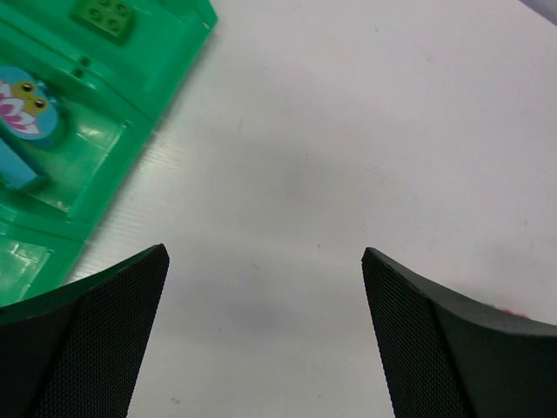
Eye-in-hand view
### Which way should the wrist camera pan, left or right, to bring the green brick at (x=109, y=17) to the middle of the image? Return JSON.
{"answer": "left"}

### When the gripper slides sideways to push the green brick at (x=109, y=17), which side of the gripper trails, right or left, from the camera's view? Return JSON.
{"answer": "right"}

